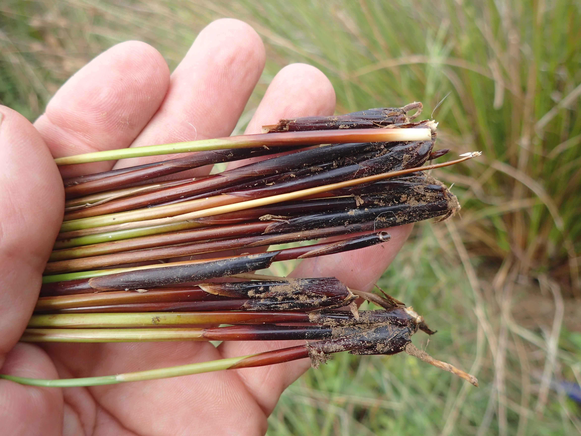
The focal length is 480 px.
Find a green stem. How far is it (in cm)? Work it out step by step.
Location: (258, 143)
Edges: (54, 160), (429, 131)
Apparent size = √((429 − 54)² + (160 − 131)²) = 376 px
Physical size ≈ 9.8 cm
Distance = focal length × physical size ÷ apparent size = 480 × 9.8 ÷ 376 = 12.5 cm
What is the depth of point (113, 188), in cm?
13.9
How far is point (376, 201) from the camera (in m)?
0.129
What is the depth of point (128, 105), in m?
0.148
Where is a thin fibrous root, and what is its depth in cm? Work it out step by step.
Location: (439, 363)
Edges: (405, 347), (477, 382)
Apparent size = √((477 − 405)² + (382 − 347)²) = 80 px
Physical size ≈ 2.1 cm
Distance = focal length × physical size ÷ apparent size = 480 × 2.1 ÷ 80 = 12.6 cm
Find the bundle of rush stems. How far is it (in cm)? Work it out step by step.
Location: (248, 218)
Edges: (39, 298), (475, 155)
Apparent size = √((475 − 39)² + (298 − 155)²) = 459 px
Physical size ≈ 12.3 cm
Distance = focal length × physical size ÷ apparent size = 480 × 12.3 ÷ 459 = 12.9 cm
